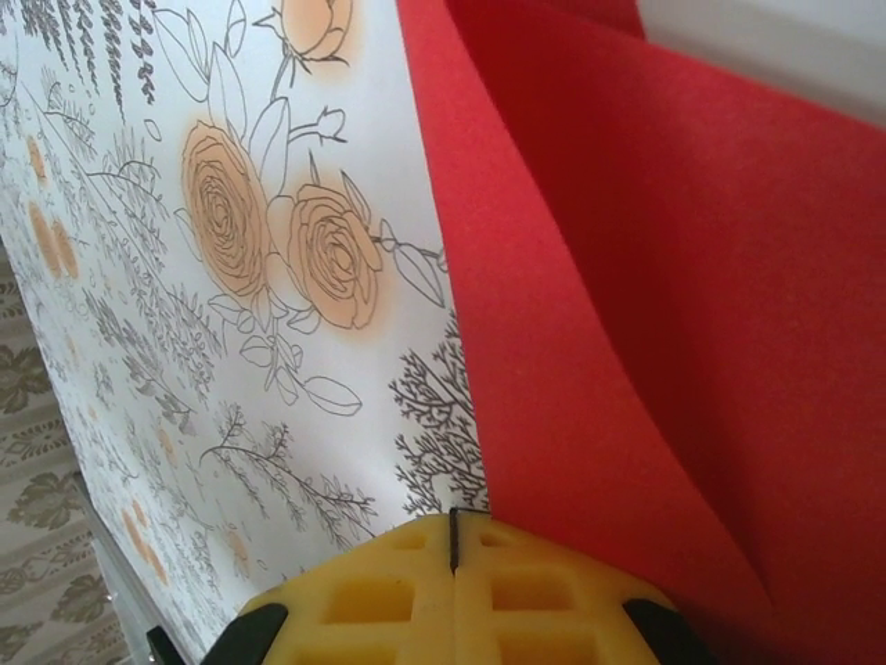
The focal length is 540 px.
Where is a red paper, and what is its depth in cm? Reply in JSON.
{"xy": [662, 222], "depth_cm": 5.3}
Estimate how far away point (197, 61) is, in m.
0.11
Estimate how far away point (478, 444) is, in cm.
8.4
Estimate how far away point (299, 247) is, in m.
0.10
